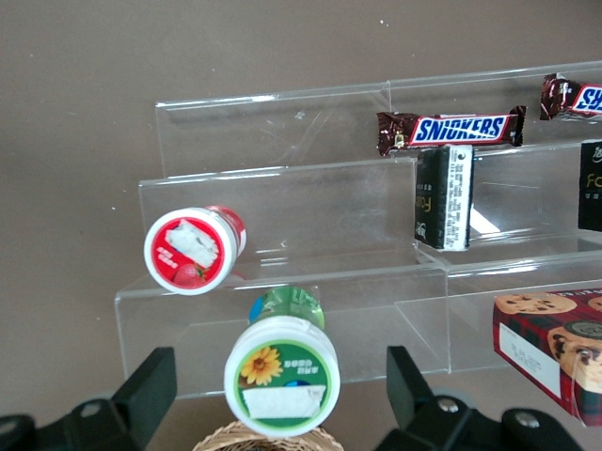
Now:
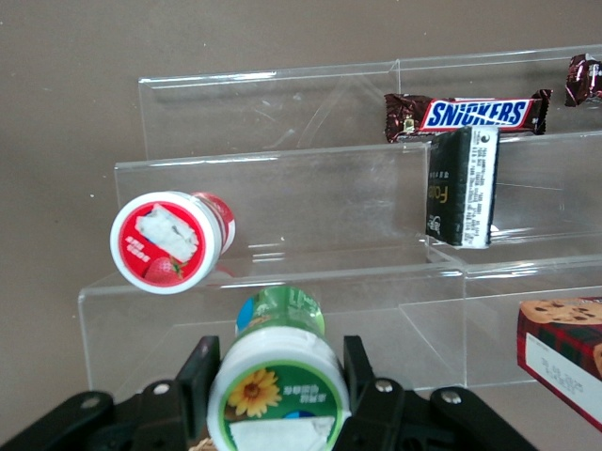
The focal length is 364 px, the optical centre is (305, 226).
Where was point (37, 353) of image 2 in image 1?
[65, 353]
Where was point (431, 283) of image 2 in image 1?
[417, 281]
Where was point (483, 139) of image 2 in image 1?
[460, 157]
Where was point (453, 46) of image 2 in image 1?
[439, 67]
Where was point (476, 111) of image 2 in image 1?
[459, 126]
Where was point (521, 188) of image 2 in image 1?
[504, 194]
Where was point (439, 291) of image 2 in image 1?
[425, 289]
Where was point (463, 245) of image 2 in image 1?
[445, 248]
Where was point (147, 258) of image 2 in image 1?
[175, 265]
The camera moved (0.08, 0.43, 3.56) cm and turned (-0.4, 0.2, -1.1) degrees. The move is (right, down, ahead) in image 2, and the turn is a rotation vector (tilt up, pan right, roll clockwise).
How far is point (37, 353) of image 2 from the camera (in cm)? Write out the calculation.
Match in image 1: (65, 353)
Lens distortion: small
Without the rotation = (65, 353) rotated by (0.4, -0.2, 1.1) degrees = (61, 346)
Disparity in x = 61 - 37 = 24 px
Pixels from centre = 61 - 305 = -244 px
Depth = (focal length * move right - pixels from centre * move ahead) / disparity = (364 * 0.08 - (-244) * 3.56) / 24 = (29.12 - (-868.64)) / 24 = 897.76 / 24 = 37.4 cm
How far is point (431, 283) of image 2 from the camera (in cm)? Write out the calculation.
Match in image 1: (417, 281)
Lens distortion: small
Without the rotation = (417, 281) rotated by (0.4, -0.2, 1.1) degrees = (414, 280)
Disparity in x = 414 - 431 = -17 px
Pixels from centre = 414 - 305 = 109 px
Depth = (focal length * move right - pixels from centre * move ahead) / disparity = (364 * 0.08 - 109 * 3.56) / (-17) = (29.12 - 388.04) / (-17) = -358.92 / (-17) = 21.1 cm
